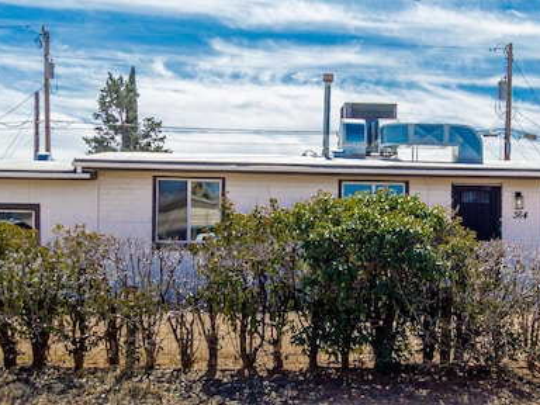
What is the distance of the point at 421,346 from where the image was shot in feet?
30.5

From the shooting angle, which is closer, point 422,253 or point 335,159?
point 422,253

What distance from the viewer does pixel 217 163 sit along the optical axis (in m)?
16.3

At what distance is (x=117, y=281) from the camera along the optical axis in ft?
30.0

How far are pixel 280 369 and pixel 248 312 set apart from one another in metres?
0.84

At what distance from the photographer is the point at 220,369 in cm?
951

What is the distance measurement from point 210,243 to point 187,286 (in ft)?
1.84

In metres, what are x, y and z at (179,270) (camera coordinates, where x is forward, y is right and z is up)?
(9.56, -1.10, -0.83)

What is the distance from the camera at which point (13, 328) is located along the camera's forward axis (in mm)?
9056

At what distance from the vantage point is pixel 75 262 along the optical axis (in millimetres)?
9165

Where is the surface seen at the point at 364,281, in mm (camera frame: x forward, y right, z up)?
(8895, 1066, -893)

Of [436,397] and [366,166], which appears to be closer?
[436,397]

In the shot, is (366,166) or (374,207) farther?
(366,166)

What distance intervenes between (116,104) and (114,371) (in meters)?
38.9

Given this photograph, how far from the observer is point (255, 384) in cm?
897

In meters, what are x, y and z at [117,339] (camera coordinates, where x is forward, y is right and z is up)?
(9.35, -1.81, -1.63)

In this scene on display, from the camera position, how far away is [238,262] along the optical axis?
917cm

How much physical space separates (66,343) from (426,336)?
420cm

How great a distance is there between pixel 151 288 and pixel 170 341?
971mm

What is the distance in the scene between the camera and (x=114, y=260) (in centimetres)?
922

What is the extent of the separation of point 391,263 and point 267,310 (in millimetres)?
1550
